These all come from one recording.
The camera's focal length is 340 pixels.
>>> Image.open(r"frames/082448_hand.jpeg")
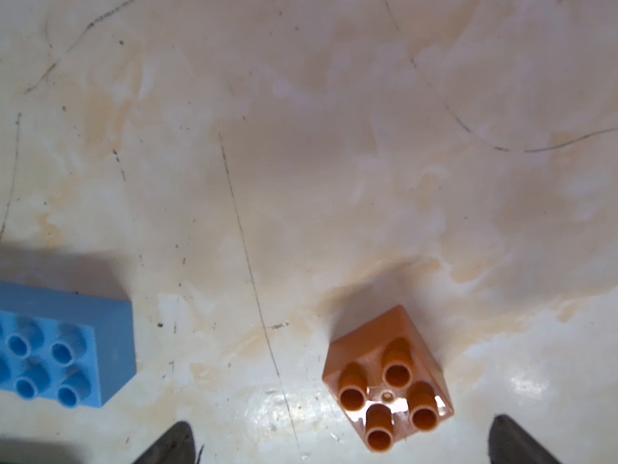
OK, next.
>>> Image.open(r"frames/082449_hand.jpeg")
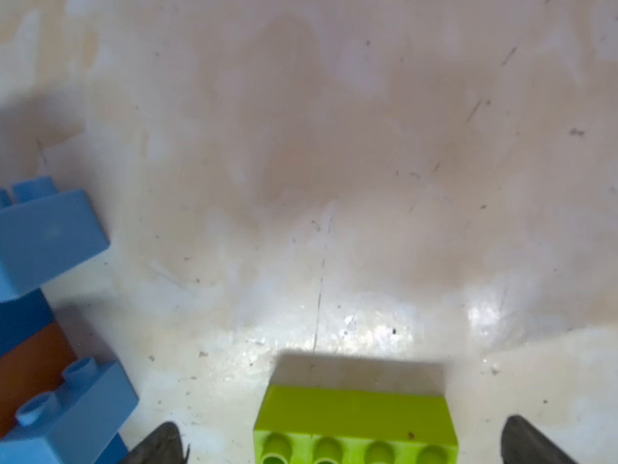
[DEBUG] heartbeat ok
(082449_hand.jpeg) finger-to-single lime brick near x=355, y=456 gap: 0.7 inches
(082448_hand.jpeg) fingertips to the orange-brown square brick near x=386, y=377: 0.8 inches
